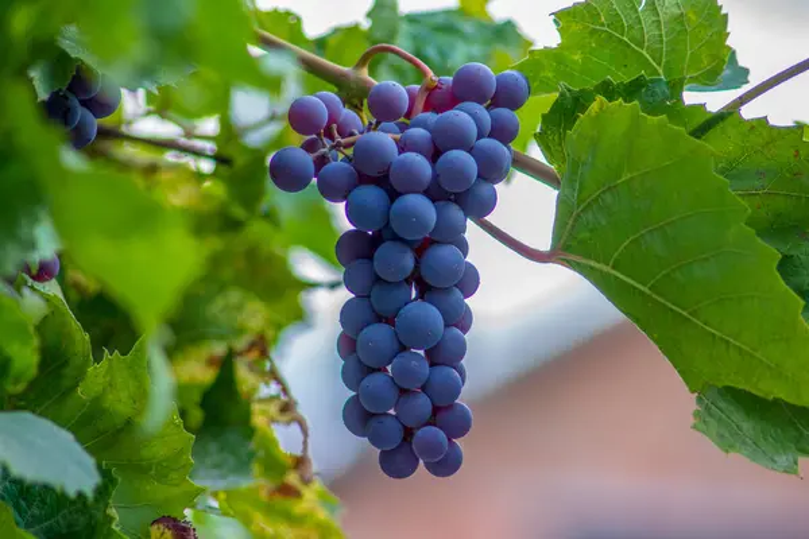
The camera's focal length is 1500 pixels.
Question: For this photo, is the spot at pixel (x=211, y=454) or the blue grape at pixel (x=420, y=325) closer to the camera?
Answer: I'd say the blue grape at pixel (x=420, y=325).

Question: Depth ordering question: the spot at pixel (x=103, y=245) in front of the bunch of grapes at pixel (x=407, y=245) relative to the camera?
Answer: Yes.

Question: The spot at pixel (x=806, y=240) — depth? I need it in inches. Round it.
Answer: Looks like 23 inches.

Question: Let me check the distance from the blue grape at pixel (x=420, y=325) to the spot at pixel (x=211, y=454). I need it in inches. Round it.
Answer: Straight line: 8 inches.

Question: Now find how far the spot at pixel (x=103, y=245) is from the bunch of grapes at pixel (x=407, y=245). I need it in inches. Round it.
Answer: That's roughly 9 inches.

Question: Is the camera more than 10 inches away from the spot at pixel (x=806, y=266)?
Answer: Yes.

